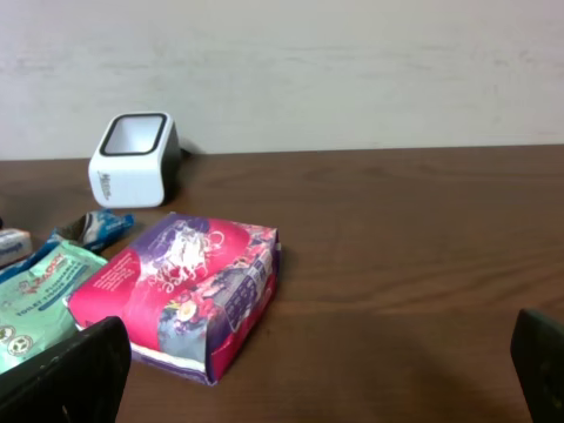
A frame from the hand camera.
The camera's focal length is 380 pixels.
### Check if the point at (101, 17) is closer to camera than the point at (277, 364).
nope

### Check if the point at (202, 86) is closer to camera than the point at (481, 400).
nope

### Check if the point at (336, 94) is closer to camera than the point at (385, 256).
nope

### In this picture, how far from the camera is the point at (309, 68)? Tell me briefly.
Close to 0.526m.

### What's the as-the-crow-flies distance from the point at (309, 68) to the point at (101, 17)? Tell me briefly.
I'd say 0.282m.

